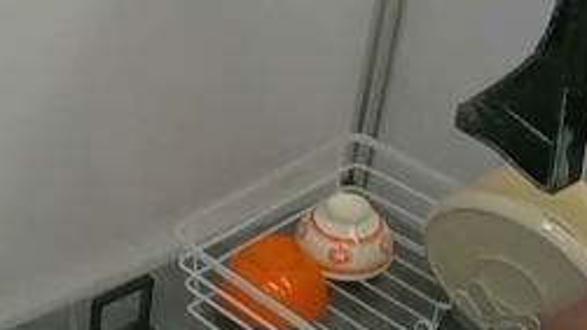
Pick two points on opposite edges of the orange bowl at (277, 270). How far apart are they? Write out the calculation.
Real size ~ 9.7 cm
Edges: (238, 252), (306, 320)
Size in the image = sqrt((306 - 238)**2 + (320 - 252)**2) = 96 px
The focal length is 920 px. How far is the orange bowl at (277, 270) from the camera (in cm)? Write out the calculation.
Distance from the camera = focal length * real size / size in the image = 920 * 9.7 / 96 = 93.0 cm
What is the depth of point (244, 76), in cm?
102.7
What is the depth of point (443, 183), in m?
1.138
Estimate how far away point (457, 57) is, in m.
1.054
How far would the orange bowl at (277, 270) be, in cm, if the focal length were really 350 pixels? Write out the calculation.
Distance from the camera = focal length * real size / size in the image = 350 * 9.7 / 96 = 35.4 cm
